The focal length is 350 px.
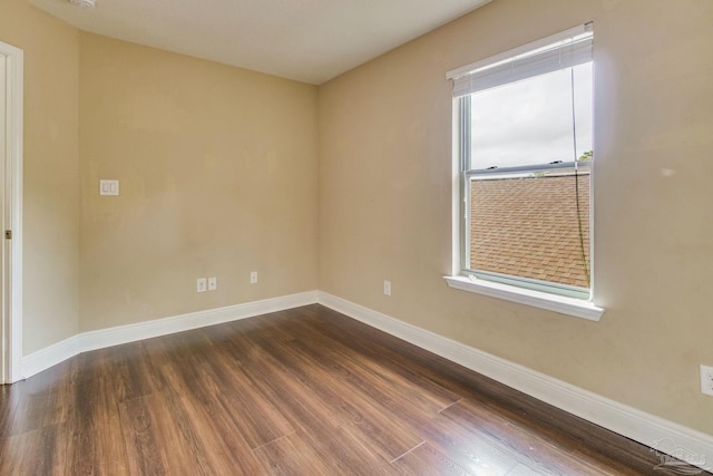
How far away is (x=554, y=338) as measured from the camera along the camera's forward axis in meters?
2.02

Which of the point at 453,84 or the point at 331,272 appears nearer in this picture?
the point at 453,84

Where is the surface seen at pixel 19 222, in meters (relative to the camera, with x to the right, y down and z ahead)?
(-2.20, -0.10, 2.28)

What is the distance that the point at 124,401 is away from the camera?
6.73ft

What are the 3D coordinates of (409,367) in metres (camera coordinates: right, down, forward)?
(0.38, 0.93, 2.50)

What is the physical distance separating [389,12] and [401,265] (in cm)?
190

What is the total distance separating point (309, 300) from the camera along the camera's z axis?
13.3 ft

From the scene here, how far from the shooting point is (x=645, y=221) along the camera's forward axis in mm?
1684

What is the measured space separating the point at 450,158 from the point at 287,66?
191 centimetres

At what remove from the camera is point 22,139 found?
2271 millimetres

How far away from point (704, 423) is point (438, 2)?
8.67 feet

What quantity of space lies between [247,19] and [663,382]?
3249 millimetres

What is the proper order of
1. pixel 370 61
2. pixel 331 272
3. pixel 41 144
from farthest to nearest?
pixel 331 272
pixel 370 61
pixel 41 144

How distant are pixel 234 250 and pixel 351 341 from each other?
4.92 ft

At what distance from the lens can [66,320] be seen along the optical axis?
2.64m

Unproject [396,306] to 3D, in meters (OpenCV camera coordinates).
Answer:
(0.35, 0.60, 3.10)

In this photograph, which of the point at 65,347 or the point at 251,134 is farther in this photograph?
the point at 251,134

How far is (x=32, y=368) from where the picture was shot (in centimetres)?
237

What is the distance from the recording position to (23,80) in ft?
7.46

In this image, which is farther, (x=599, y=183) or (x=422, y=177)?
(x=422, y=177)

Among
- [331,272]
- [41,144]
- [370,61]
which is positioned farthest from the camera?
[331,272]

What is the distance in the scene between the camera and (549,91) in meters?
2.07

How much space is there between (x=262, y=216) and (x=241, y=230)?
0.26m
